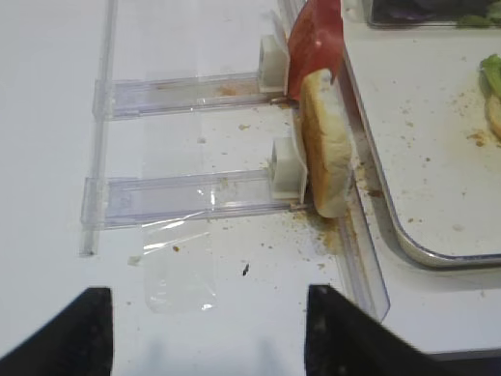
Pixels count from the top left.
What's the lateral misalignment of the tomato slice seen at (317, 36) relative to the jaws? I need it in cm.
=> Right 7.7 centimetres
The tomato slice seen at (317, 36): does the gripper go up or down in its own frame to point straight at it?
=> Up
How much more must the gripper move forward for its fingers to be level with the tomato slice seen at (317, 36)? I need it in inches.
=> 9.5 inches
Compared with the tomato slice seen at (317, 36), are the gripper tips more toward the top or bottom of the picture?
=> Bottom
